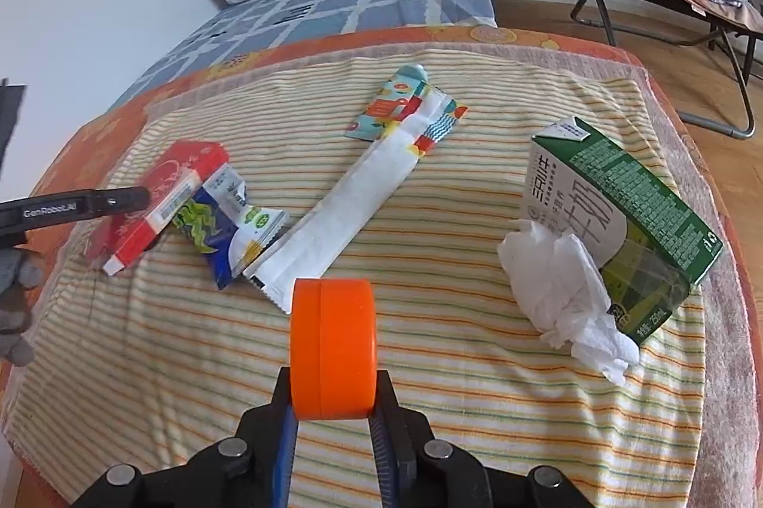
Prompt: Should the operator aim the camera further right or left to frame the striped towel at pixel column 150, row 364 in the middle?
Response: Left.

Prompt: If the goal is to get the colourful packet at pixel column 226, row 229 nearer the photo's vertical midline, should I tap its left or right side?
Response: Left.

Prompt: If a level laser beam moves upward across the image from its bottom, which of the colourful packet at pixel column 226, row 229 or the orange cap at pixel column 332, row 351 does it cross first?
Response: The orange cap.

